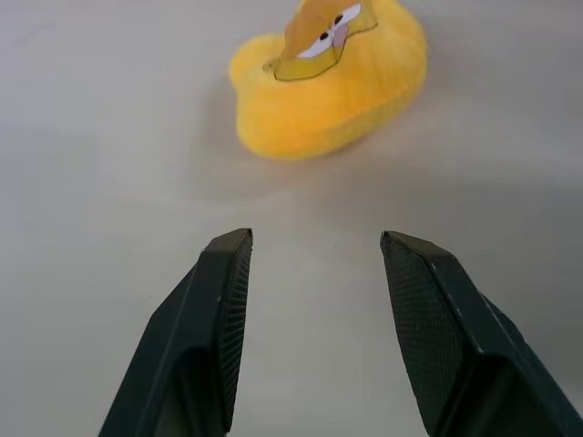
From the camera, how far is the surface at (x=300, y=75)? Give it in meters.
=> roughly 0.175m
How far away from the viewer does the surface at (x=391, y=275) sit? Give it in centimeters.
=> roughly 9.8cm
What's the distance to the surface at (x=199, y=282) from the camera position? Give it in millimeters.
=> roughly 68mm
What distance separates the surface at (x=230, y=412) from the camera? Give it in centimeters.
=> roughly 7.3cm
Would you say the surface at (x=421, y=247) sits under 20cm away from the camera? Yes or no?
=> yes
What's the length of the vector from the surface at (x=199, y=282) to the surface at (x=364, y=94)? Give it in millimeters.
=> roughly 134mm
